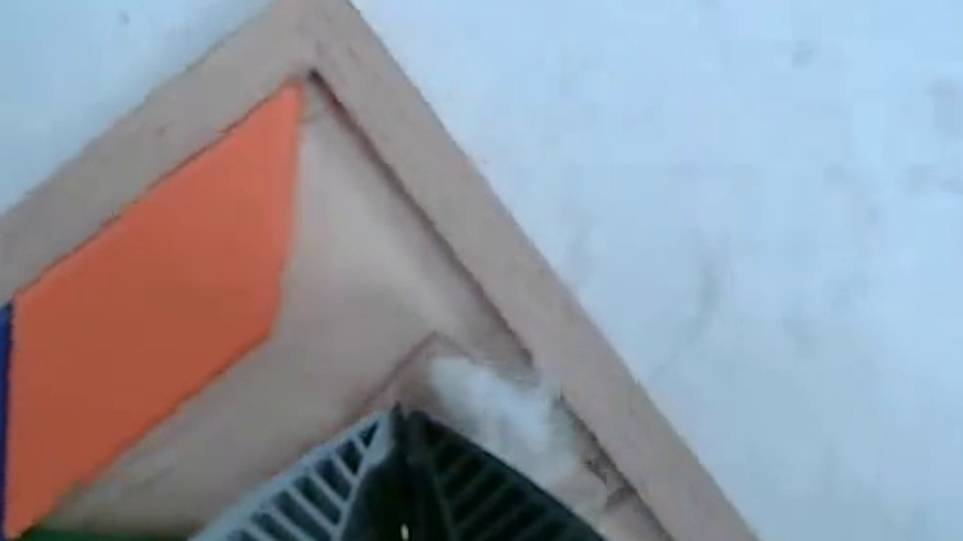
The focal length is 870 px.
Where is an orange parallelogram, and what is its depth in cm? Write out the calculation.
Position in the image: (153, 307)
Edge pixels: (94, 237), (208, 380)
Apparent size = √((208 - 94)² + (380 - 237)²) = 183 px
Physical size ≈ 2.5 cm
Depth = focal length × physical size / apparent size = 870 × 2.5 / 183 = 11.9 cm
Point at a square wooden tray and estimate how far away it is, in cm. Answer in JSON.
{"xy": [472, 237], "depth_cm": 12.4}
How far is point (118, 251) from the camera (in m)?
0.12
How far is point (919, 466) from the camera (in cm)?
13.4
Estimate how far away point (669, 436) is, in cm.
12.9
